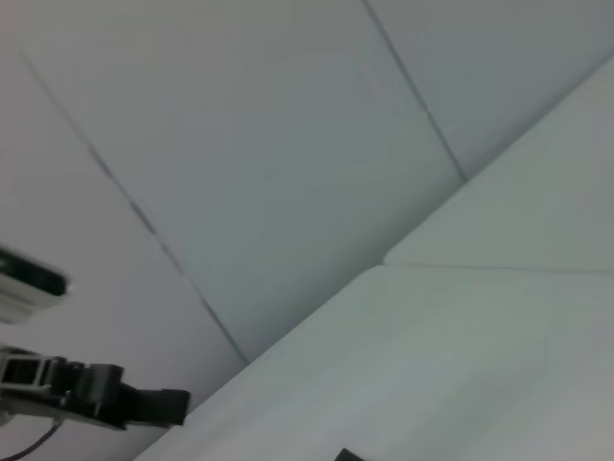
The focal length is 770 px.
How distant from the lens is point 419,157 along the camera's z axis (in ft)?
3.557

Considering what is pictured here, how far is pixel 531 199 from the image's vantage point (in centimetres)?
87.0

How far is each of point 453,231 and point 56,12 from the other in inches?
20.33

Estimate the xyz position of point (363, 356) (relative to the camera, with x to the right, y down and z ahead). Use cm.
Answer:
(5.5, 12.5, 76.0)

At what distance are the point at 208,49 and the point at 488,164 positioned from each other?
435mm

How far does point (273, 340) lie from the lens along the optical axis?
101.3 centimetres

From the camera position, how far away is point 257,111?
99.4 cm

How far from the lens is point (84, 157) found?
0.917m

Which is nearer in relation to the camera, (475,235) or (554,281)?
(554,281)

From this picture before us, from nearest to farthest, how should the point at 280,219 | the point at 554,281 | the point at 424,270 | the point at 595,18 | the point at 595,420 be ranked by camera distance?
the point at 595,420 → the point at 554,281 → the point at 424,270 → the point at 280,219 → the point at 595,18

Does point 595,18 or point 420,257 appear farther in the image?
point 595,18

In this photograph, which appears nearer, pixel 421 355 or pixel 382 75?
pixel 421 355

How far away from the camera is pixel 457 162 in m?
1.108

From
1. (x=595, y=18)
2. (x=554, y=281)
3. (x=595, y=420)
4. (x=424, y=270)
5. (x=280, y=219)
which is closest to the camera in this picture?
(x=595, y=420)

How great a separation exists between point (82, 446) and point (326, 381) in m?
0.325

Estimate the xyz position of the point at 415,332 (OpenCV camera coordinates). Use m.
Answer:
(0.105, 0.099, 0.738)

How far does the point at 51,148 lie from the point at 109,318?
8.11 inches

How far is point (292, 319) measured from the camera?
102.3cm

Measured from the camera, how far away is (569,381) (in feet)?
1.718

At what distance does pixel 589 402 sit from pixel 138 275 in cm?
60.2

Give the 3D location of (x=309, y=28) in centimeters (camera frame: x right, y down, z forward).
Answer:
(0.4, -26.1, 101.5)

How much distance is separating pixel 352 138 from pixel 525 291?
1.395ft

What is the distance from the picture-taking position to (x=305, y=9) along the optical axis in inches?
39.83
